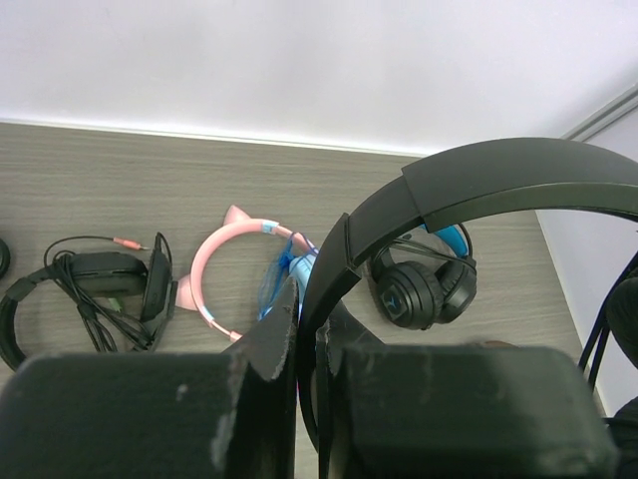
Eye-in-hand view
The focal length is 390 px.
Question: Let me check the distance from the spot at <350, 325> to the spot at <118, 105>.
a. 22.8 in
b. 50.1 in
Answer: a

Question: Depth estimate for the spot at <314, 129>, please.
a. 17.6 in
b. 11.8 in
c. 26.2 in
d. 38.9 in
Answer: c

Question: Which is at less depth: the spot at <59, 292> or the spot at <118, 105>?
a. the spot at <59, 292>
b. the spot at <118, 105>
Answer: a

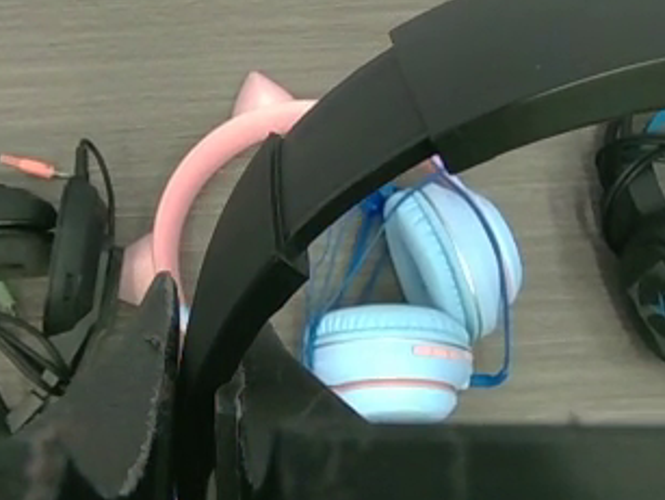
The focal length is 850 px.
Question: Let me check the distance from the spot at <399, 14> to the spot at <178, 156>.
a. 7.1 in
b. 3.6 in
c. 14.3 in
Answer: a

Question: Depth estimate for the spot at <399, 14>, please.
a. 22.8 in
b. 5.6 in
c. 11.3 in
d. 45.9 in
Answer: a

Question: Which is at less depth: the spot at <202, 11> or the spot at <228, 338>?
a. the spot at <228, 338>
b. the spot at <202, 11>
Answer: a

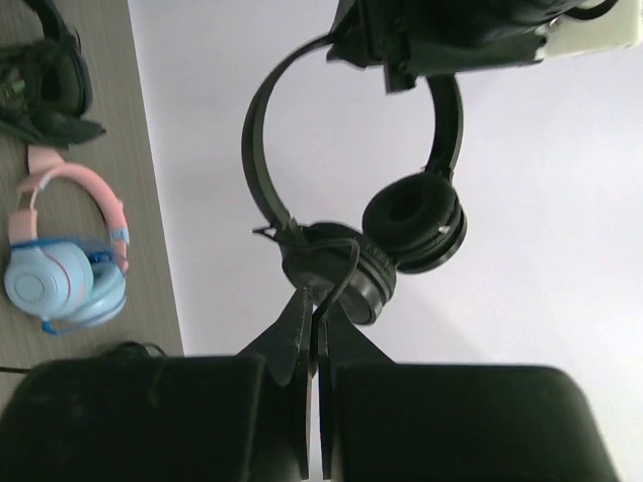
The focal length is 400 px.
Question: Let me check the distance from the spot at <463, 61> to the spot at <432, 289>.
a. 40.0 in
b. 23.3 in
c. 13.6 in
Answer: b

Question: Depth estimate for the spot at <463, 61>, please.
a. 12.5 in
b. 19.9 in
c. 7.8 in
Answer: c

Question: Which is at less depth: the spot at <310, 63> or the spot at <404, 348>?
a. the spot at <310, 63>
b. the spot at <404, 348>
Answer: a

